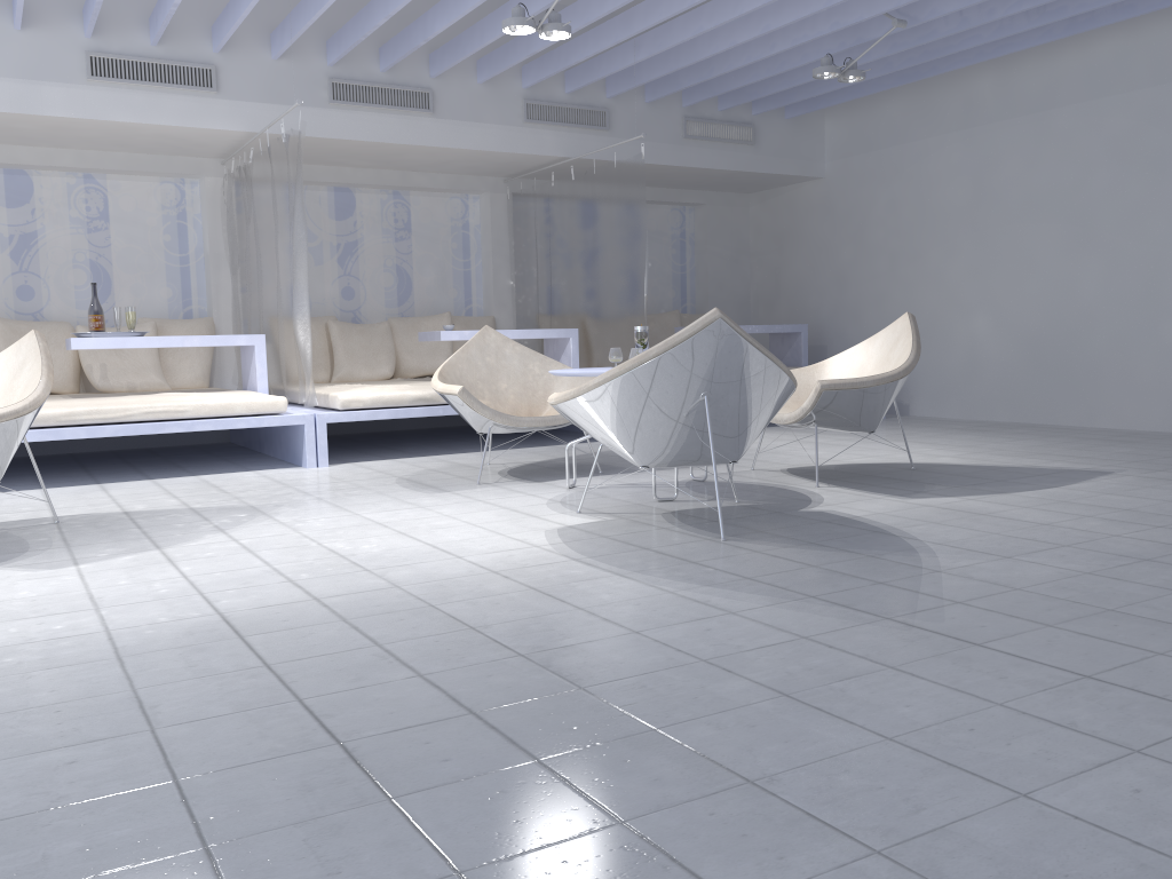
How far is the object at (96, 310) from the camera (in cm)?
591.6
